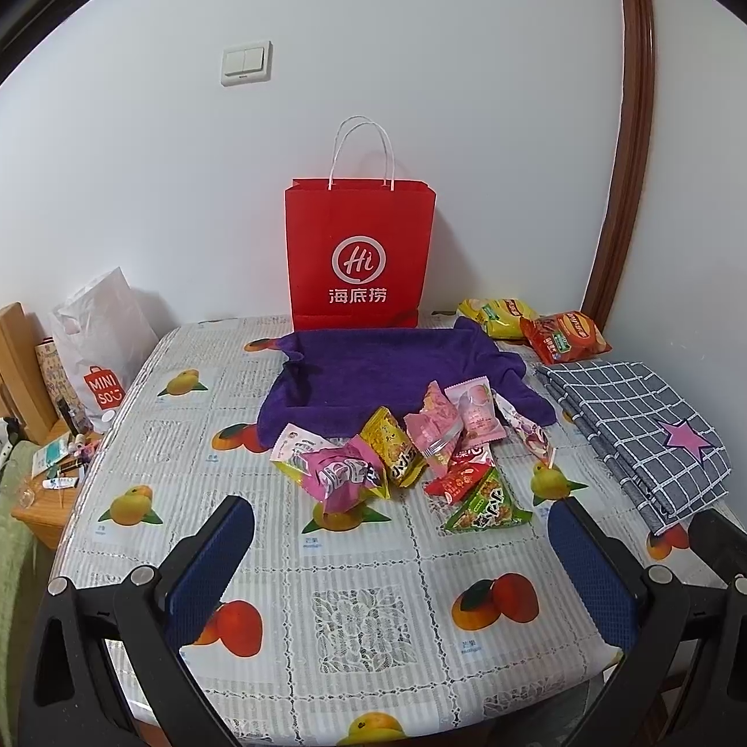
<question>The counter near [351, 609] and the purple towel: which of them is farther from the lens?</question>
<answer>Out of the counter and the purple towel, the one further from the camera is the purple towel.</answer>
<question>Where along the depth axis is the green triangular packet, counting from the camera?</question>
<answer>Measured from the camera, the green triangular packet is 31.5 centimetres away.</answer>
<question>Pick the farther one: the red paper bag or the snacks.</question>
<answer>Of the red paper bag and the snacks, the one with the larger depth is the red paper bag.</answer>
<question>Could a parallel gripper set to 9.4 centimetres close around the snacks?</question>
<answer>yes</answer>
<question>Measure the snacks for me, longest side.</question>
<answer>The physical length of the snacks comes to roughly 8.7 centimetres.</answer>
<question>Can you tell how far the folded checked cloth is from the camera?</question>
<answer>Relative to the camera, the folded checked cloth sits at a depth of 44.7 centimetres.</answer>
